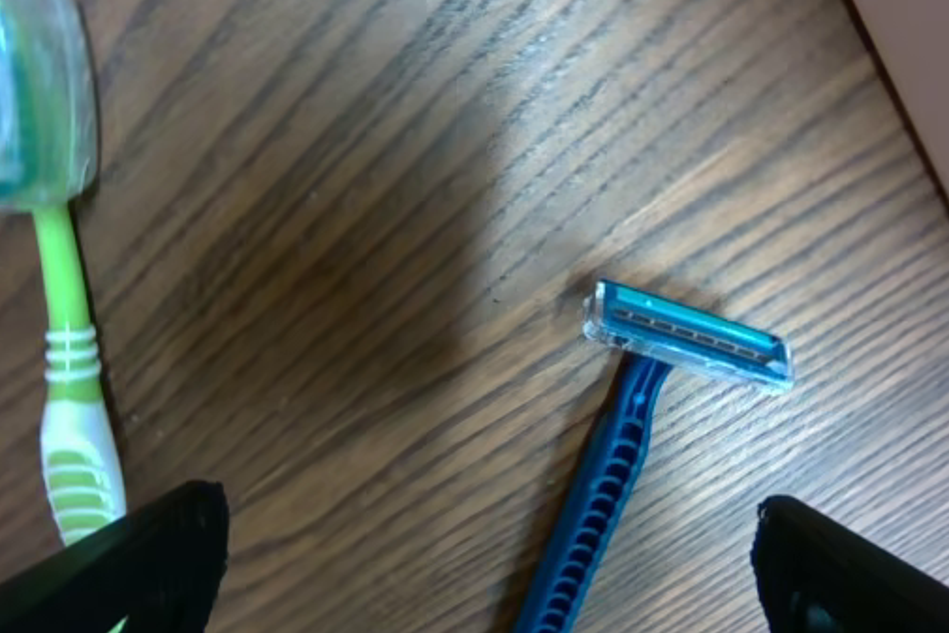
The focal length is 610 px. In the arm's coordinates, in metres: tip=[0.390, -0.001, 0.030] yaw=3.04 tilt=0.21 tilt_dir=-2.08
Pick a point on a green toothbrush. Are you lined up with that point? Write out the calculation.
Green toothbrush: at (0, 85)
Spot straight below the gripper: (470, 406)
Gap right in the picture ≈ -0.071 m
Gap up in the picture ≈ 0.064 m
Picture right, in the arm's axes = (cos(yaw), sin(yaw)) = (cos(3.04), sin(3.04)) = (-0.995, 0.101)
Picture up, in the arm's axes = (-sin(yaw), cos(yaw)) = (-0.101, -0.995)
Move = gap right × picture right + gap up × picture up = -0.071 × (-0.995, 0.101) + 0.064 × (-0.101, -0.995) = (0.064, -0.071) m
New position = tip + move = (0.390, -0.001) + (0.064, -0.071) = (0.454, -0.072) m
Distance to move = √(0.064² + (-0.071)²) = 0.096 m
Lined up (within 0.02 m)? 0.096 ≥ 0.02, so no
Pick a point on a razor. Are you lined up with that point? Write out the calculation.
Razor: at (671, 335)
Spot straight below the gripper: (470, 406)
Gap right in the picture ≈ 0.038 m
Gap up in the picture ≈ 0.022 m
Picture right, in the arm's axes = (cos(yaw), sin(yaw)) = (cos(3.04), sin(3.04)) = (-0.995, 0.101)
Picture up, in the arm's axes = (-sin(yaw), cos(yaw)) = (-0.101, -0.995)
Move = gap right × picture right + gap up × picture up = 0.038 × (-0.995, 0.101) + 0.022 × (-0.101, -0.995) = (-0.040, -0.018) m
New position = tip + move = (0.390, -0.001) + (-0.040, -0.018) = (0.350, -0.019) m
Distance to move = √((-0.040)² + (-0.018)²) = 0.044 m
Lined up (within 0.02 m)? 0.044 ≥ 0.02, so no
